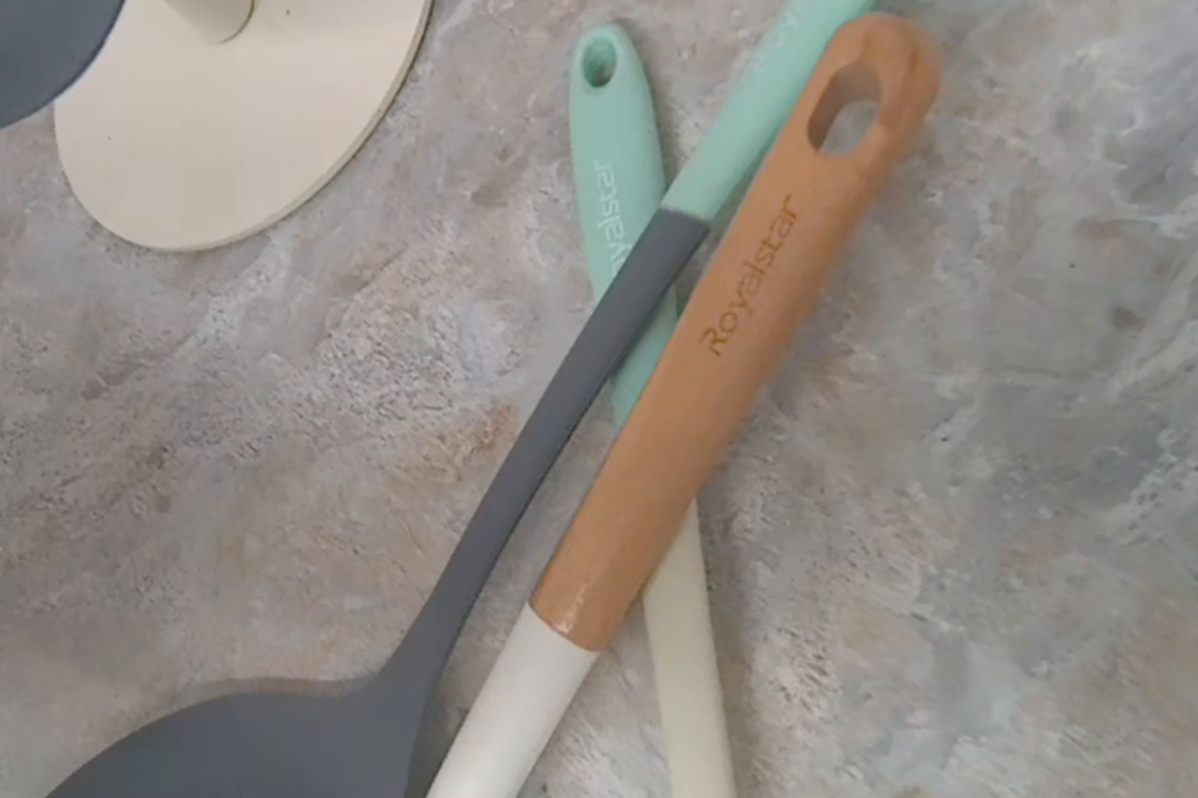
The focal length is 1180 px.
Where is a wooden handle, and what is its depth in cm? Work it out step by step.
Pixel: (769, 266)
Edges: (553, 628), (910, 22)
Span in pixels = sqrt((910 - 553)**2 + (628 - 22)**2) = 703 px
True span ~ 12.7 cm
Distance from the camera = focal length * true span / span in pixels = 1180 * 12.7 / 703 = 21.3 cm
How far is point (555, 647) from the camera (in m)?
0.238
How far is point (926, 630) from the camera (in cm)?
23.1
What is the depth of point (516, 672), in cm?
24.1
